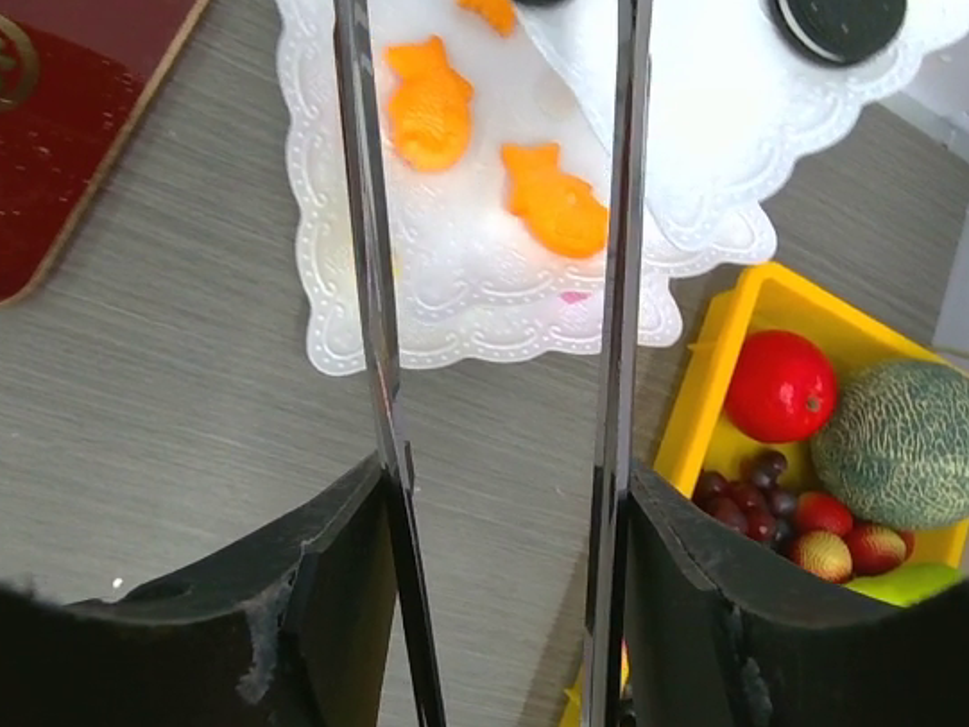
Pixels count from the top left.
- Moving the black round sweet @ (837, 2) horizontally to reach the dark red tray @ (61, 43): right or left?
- left
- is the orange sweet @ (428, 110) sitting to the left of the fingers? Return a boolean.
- true
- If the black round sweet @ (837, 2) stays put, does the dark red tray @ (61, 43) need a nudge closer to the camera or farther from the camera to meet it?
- closer
